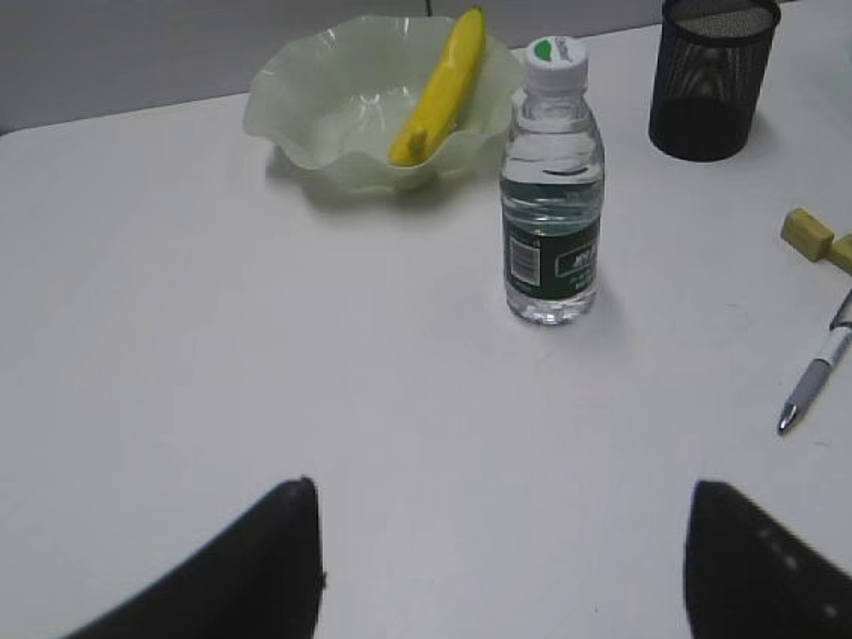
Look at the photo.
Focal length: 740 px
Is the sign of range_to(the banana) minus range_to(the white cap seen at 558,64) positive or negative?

positive

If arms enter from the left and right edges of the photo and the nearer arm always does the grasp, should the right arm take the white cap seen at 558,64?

yes

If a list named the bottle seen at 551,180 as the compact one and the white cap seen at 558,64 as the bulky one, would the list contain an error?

yes

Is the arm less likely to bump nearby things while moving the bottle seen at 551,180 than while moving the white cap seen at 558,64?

no

